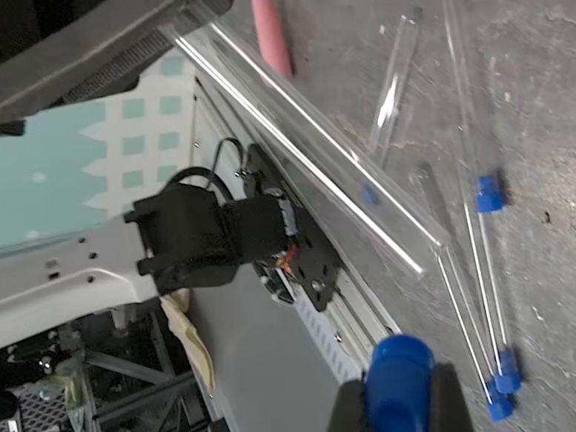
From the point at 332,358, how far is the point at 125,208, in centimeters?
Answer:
approx 47.2cm
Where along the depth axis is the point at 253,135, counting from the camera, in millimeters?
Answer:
620mm from the camera.
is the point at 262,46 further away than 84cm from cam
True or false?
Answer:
False.
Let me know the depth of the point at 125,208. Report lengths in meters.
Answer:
The depth is 0.867m.
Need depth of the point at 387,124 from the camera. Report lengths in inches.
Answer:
Maybe 14.9in.
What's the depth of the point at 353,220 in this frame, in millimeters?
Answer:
451mm from the camera.
